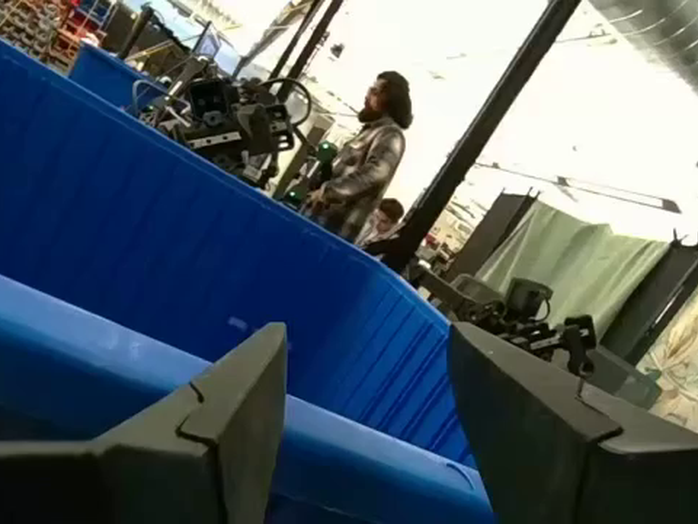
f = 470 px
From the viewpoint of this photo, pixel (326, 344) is 57.5 centimeters away.
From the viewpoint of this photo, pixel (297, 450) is 11.3 centimeters away.
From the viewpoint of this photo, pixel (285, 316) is 55.8 centimeters away.
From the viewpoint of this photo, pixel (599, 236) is 269.0 centimeters away.
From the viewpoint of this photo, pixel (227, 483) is 6.2 centimeters away.
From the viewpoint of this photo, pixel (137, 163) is 45.9 centimeters away.
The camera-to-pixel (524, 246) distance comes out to 292.7 centimeters.
